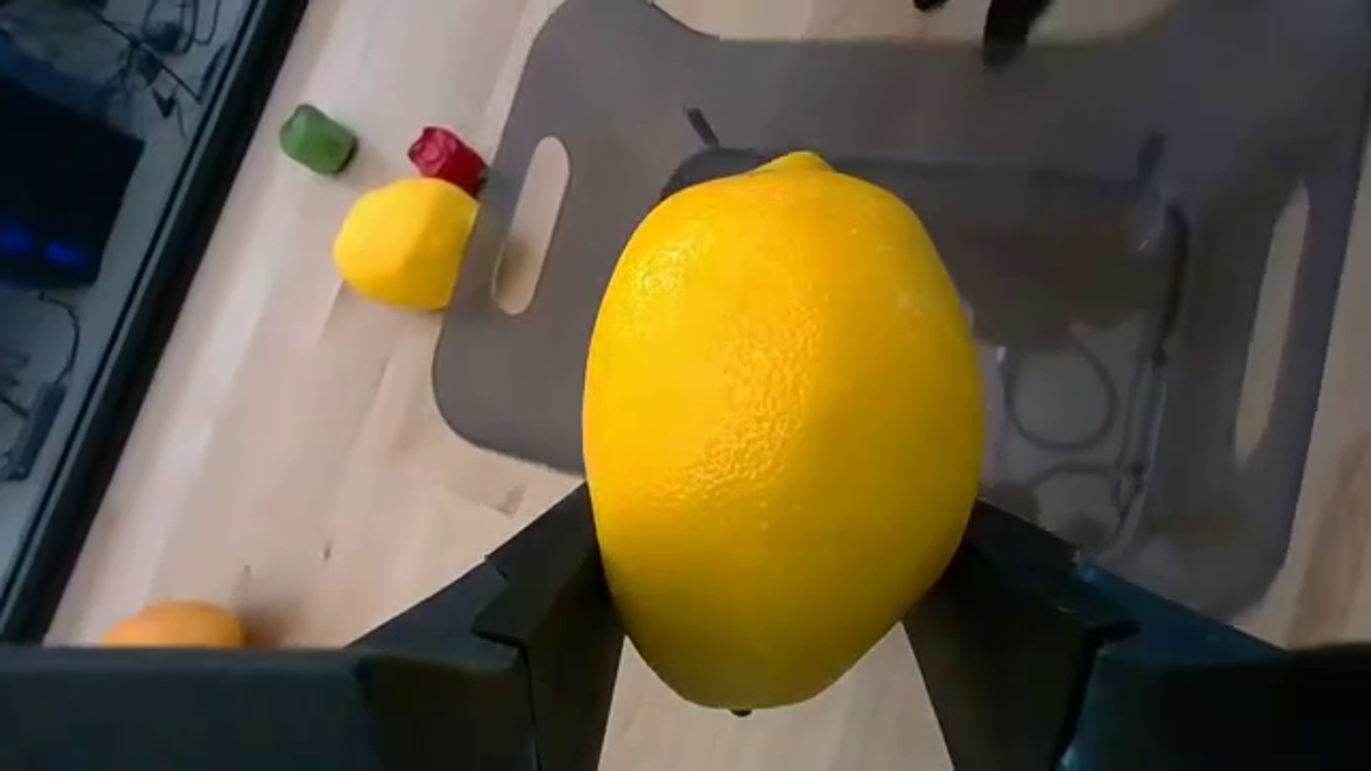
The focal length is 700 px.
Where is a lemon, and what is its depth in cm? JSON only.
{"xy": [782, 418], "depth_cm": 6.8}
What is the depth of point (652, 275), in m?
0.076
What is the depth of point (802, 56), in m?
0.268
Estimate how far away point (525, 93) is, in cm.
31.6
